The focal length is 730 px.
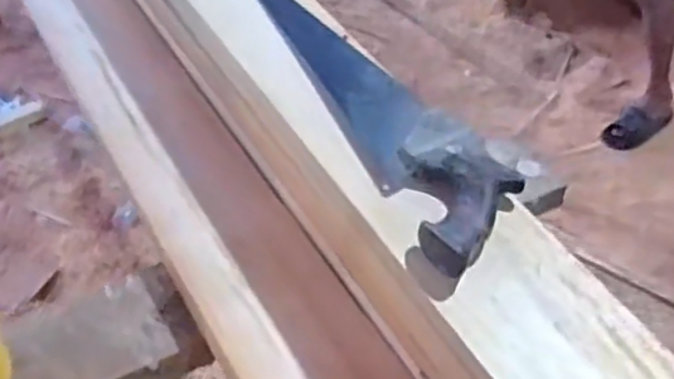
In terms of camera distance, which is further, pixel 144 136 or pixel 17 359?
pixel 144 136

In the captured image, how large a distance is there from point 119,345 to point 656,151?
1.910 metres

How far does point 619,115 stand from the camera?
2358mm

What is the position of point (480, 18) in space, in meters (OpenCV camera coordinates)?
(0.555, -0.659, 2.786)

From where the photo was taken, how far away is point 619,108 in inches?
94.01

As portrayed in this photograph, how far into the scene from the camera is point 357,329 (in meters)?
0.789

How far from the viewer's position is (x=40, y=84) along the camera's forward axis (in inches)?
93.81

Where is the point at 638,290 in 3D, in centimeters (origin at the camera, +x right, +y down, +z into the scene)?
(81.5, 27.3, 193.8)

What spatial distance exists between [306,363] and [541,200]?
0.419 m

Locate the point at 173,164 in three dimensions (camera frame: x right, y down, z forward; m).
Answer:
(-0.209, -0.032, 0.955)

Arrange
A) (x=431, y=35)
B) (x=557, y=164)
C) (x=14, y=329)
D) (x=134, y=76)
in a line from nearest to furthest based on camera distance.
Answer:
(x=14, y=329), (x=134, y=76), (x=557, y=164), (x=431, y=35)

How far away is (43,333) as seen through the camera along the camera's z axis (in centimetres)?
80.0

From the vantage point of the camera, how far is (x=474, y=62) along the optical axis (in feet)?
8.635

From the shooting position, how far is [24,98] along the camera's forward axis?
92.27 inches

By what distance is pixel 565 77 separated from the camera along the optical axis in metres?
2.610

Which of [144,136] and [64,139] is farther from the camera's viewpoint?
[64,139]

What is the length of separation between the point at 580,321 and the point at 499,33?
2313 mm

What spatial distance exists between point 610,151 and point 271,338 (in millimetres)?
1764

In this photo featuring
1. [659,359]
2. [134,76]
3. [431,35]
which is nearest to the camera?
[659,359]

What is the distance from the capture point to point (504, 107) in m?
2.421

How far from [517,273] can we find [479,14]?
2311 mm

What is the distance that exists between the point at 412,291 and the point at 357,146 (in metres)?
0.187

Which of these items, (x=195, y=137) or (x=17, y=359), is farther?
(x=195, y=137)
